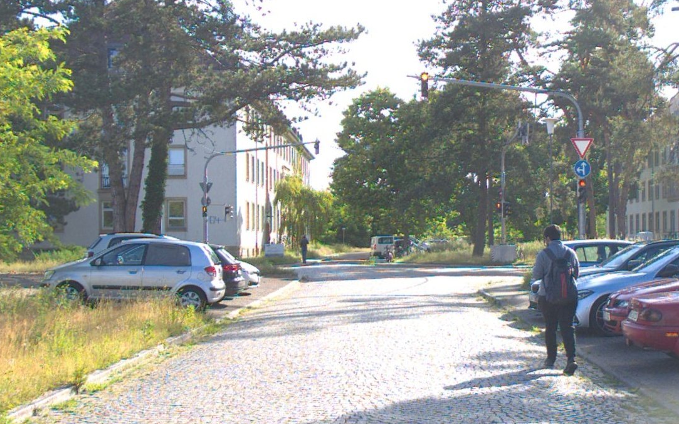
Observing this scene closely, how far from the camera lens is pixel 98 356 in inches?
495

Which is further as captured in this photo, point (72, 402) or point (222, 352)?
point (222, 352)

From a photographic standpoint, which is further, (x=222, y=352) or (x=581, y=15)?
(x=581, y=15)

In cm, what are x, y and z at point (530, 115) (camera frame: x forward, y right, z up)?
(6203, 1176, 567)

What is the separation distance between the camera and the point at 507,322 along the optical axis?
63.5ft

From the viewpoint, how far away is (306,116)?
38.9m

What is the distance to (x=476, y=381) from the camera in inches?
428

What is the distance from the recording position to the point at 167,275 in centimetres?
2119

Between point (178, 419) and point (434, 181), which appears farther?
point (434, 181)

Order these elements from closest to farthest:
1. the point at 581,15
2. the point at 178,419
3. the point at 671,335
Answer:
the point at 178,419 < the point at 671,335 < the point at 581,15

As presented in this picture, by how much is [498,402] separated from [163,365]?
5241mm

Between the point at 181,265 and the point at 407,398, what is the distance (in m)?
12.3

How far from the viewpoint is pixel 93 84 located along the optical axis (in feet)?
125

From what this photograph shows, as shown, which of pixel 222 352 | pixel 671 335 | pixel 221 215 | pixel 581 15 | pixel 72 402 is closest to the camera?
pixel 72 402

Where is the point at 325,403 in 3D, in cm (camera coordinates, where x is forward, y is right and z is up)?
(942, -13, -170)

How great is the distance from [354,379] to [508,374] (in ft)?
5.96

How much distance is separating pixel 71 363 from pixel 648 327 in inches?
262

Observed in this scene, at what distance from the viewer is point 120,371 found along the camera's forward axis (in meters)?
12.6

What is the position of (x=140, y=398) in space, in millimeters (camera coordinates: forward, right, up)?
(10244, -1978, -1781)

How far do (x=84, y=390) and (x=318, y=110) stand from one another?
30.7 m

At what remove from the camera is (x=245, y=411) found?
9212mm

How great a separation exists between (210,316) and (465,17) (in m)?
47.2

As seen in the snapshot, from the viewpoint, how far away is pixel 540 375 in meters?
11.5
